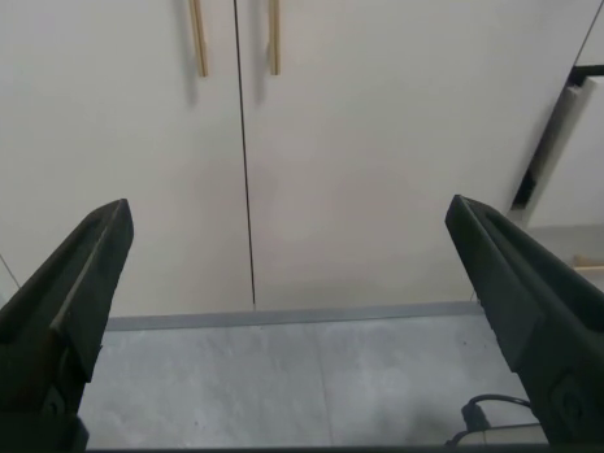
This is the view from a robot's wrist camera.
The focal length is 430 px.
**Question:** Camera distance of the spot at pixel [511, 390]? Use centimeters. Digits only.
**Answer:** 79.6

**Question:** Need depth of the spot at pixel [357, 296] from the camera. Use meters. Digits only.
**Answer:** 0.775

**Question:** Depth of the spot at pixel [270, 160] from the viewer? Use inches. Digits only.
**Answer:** 22.7

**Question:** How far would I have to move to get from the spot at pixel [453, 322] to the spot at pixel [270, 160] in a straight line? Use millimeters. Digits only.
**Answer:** 557

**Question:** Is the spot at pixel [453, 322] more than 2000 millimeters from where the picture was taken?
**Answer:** no

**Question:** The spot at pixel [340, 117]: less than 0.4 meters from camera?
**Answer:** no

